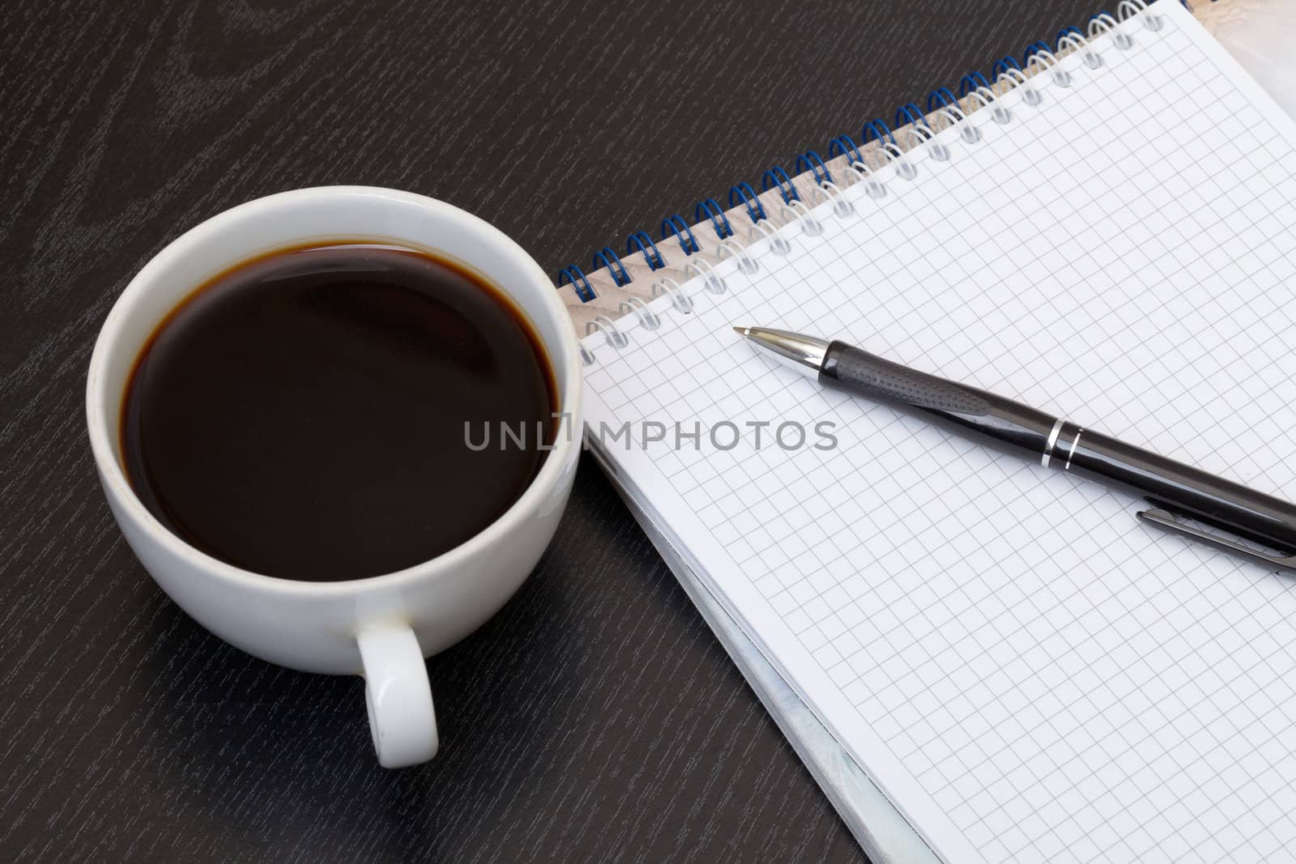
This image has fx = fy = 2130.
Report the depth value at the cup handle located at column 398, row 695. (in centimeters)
35.5 cm.

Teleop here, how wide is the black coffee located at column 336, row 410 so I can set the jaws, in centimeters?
8.1 cm.

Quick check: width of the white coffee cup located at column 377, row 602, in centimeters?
8.3 cm.

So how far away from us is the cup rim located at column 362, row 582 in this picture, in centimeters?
35.4 cm.

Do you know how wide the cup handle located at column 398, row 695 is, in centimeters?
1.1 cm.

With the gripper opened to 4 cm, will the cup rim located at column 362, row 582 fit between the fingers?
No.

